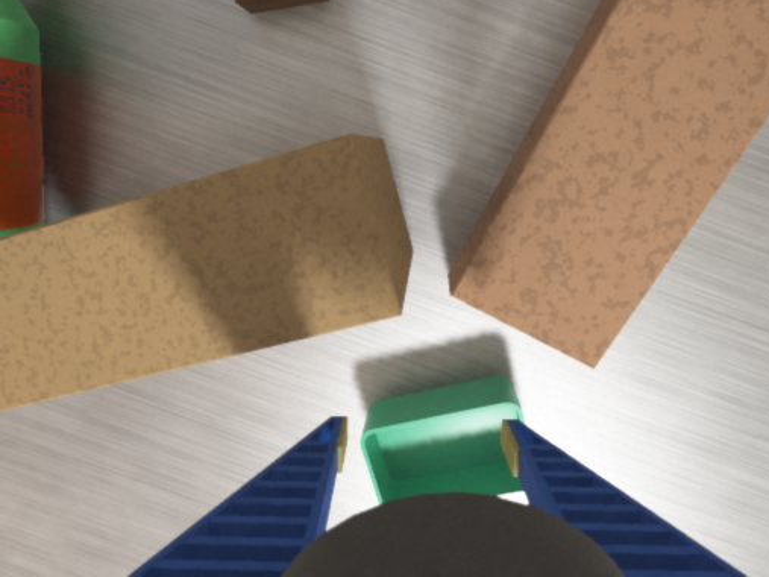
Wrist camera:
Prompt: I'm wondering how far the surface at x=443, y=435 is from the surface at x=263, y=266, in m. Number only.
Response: 0.146

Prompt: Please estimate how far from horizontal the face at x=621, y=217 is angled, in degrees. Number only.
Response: 0

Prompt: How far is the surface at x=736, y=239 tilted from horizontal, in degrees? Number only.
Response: 0

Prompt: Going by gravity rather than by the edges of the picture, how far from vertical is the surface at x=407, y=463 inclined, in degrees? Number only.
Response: 90

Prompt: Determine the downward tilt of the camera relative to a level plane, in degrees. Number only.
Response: 74

